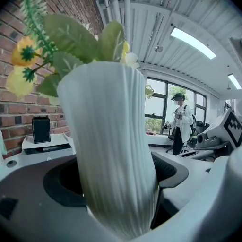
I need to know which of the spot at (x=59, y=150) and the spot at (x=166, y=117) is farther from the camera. the spot at (x=166, y=117)
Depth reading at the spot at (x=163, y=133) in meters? 2.60 metres
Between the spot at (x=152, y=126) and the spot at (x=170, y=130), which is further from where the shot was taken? the spot at (x=152, y=126)
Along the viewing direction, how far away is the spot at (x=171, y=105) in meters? 2.53 metres
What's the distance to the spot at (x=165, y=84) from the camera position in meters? 2.47 metres
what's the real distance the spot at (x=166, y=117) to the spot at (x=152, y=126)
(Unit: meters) 0.67 metres
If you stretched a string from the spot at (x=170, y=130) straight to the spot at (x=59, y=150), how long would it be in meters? 2.92 metres
